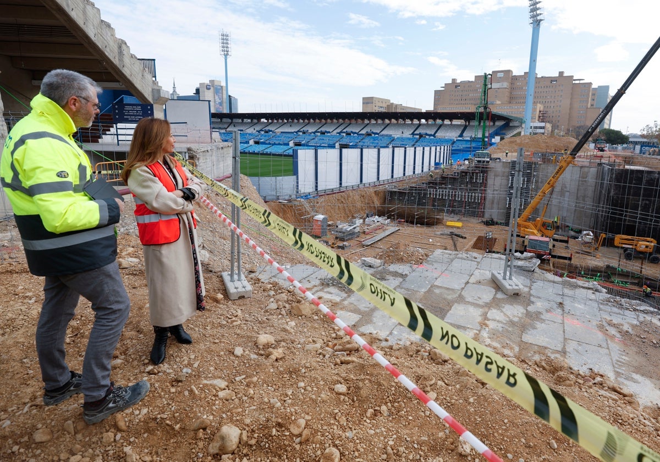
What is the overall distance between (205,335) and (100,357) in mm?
1103

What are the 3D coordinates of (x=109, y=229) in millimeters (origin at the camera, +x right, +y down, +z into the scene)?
(-1133, -7, 1990)

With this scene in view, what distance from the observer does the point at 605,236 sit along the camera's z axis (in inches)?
694

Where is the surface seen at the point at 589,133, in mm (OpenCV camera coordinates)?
(10649, -3986, 15883)

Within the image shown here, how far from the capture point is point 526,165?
59.3ft

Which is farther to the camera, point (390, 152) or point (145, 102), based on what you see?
point (390, 152)

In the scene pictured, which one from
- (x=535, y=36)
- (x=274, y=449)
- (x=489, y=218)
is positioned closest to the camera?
(x=274, y=449)

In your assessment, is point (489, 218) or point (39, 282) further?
point (489, 218)

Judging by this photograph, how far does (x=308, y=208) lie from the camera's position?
1748 centimetres

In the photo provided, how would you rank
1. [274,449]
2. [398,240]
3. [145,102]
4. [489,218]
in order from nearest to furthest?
[274,449] < [145,102] < [398,240] < [489,218]

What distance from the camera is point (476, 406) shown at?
245 centimetres

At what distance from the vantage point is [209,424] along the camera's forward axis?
213 cm

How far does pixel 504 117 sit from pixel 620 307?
50.5m

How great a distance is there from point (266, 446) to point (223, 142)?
16969 mm

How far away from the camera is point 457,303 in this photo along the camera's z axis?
197 inches

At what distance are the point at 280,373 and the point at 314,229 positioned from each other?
41.0 feet

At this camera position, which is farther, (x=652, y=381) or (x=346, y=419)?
(x=652, y=381)

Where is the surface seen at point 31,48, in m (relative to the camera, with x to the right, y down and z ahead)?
(-8.36, -5.12, 10.84)

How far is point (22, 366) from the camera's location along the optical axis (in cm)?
266

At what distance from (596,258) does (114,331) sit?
18.6m

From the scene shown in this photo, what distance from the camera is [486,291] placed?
17.7ft

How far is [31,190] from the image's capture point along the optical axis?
1.71 meters

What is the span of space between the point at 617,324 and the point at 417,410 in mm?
3805
